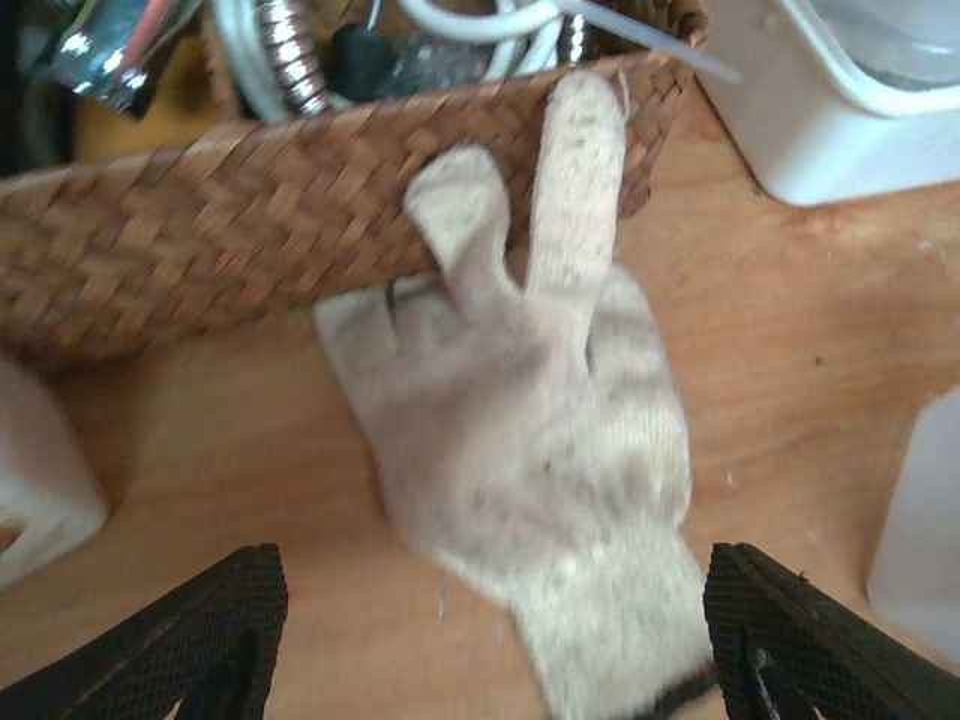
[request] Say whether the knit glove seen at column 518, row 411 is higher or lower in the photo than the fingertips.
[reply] In the photo, the knit glove seen at column 518, row 411 appears higher than the fingertips.
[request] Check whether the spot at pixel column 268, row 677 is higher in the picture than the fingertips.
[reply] No.
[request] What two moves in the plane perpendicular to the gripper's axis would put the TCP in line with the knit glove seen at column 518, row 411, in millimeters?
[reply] It's 7 millimeters to the right and 21 millimeters down.
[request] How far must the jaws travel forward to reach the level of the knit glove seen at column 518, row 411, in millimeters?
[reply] It's 89 millimeters.
